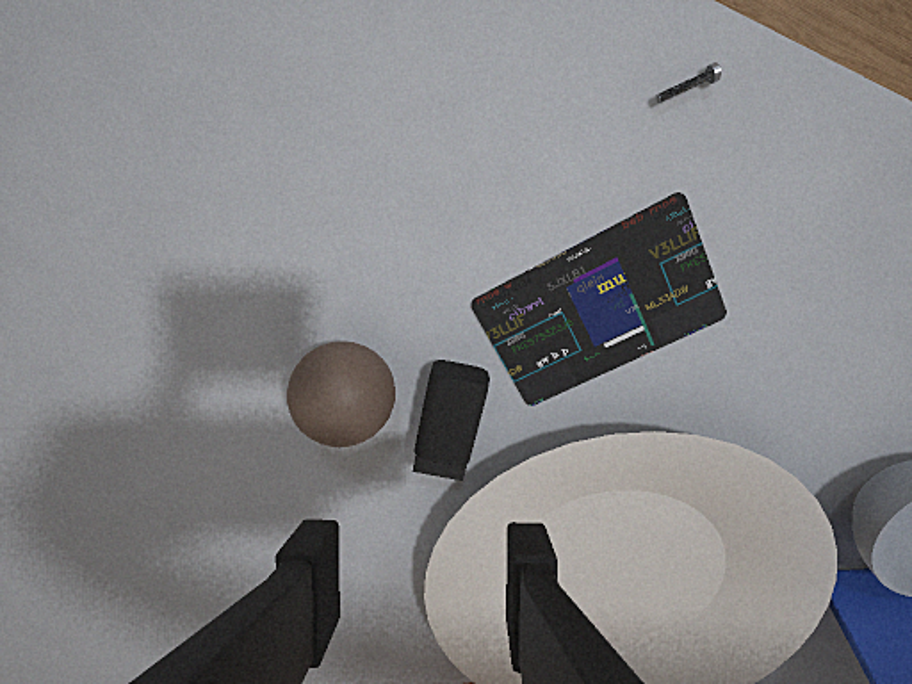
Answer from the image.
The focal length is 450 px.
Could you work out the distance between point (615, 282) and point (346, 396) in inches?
4.2 inches
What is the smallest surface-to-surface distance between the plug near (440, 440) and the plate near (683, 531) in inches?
0.3 inches
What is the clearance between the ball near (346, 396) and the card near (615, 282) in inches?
1.5 inches
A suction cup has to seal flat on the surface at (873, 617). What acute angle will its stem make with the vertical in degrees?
65°
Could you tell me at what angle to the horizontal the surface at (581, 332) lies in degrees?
0°
